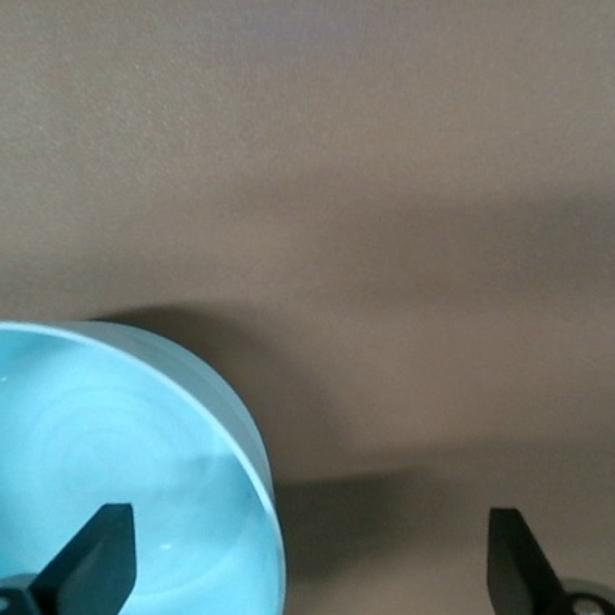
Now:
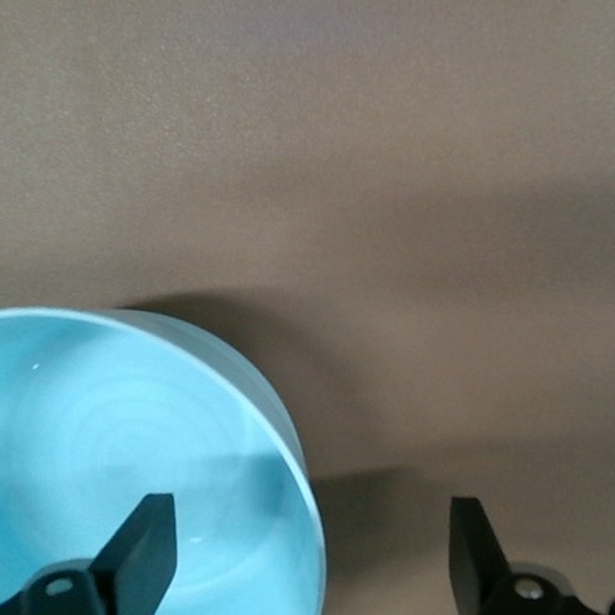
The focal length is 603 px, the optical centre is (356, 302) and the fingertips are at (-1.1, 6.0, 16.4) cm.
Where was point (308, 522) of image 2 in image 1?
[272, 529]
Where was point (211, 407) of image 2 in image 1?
[180, 418]
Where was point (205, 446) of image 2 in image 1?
[175, 454]
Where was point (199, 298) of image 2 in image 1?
[171, 311]
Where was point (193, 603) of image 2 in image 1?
[157, 611]
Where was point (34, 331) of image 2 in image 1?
[3, 344]
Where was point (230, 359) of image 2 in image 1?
[199, 371]
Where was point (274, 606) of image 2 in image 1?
[240, 611]
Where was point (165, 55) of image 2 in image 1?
[139, 74]
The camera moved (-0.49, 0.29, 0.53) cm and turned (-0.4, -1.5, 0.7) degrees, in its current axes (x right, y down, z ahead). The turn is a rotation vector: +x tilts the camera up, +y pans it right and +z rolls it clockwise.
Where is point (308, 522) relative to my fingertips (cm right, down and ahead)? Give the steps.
In image 1: (272, 529)
Lens distortion: small
With the camera's turn undone = (272, 529) rotated by (0.4, 1.5, -0.7) degrees = (291, 524)
Parallax in x = 291 - 308 = -17 px
Pixels from centre = 291 - 356 = -65 px
Depth = (focal length * move right - pixels from centre * move ahead) / parallax = (603 * (-0.49) - (-65) * 0.53) / (-17) = (-295.47 - (-34.45)) / (-17) = -261.02 / (-17) = 15.4 cm
Right of the camera = (x - centre x) * depth / focal length = (308 - 356) * 15.4 / 603 = -1.2 cm
Down from the camera = (y - centre y) * depth / focal length = (522 - 302) * 15.4 / 603 = 5.6 cm
Offset = (right, down, depth) - fingertips = (-1.2, 5.6, 15.4) - (-1.1, 6.0, 16.4) = (-0.1, -0.4, -1.0) cm
Between the fingers? yes
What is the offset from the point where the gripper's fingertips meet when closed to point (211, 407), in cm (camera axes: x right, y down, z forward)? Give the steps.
In image 1: (180, 418)
Lens distortion: small, but the shift is too small to rely on once the turn is undone
Depth ~ 17.0 cm
Right of the camera = (x - centre x) * depth / focal length = (211 - 356) * 17.0 / 603 = -4.1 cm
Down from the camera = (y - centre y) * depth / focal length = (407 - 302) * 17.0 / 603 = 3.0 cm
Offset = (right, down, depth) - fingertips = (-4.1, 3.0, 17.0) - (-1.1, 6.0, 16.4) = (-3.0, -3.0, 0.6) cm
Between the fingers? no
